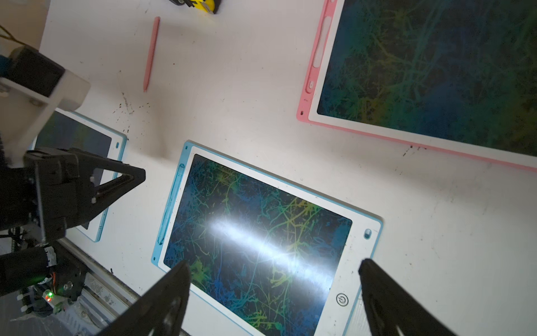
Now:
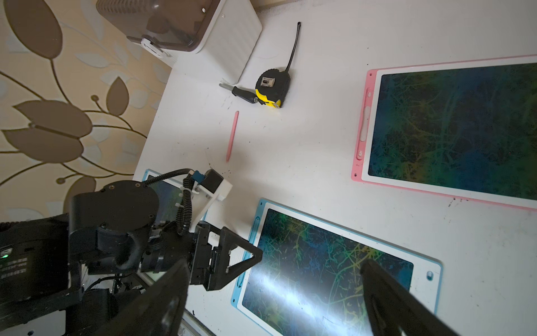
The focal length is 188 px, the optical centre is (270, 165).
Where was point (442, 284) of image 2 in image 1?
[379, 242]
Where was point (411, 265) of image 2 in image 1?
[350, 222]
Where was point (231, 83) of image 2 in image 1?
out of view
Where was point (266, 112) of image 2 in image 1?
[196, 20]
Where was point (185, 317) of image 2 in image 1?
[102, 275]
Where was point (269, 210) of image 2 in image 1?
[196, 156]
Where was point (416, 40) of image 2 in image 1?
out of view
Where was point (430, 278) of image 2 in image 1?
[367, 236]
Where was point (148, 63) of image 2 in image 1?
out of view
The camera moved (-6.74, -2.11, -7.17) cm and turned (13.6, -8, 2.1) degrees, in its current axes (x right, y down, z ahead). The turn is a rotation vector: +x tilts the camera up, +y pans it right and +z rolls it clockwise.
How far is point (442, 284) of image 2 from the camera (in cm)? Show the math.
Same point in image 1: (379, 242)
Lens distortion: small, but non-square pixels can throw off triangulation
Depth ≈ 23.3 cm
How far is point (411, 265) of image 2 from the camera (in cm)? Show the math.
Same point in image 1: (350, 222)
Lens distortion: small, but non-square pixels can throw off triangulation
Depth ≈ 25.0 cm
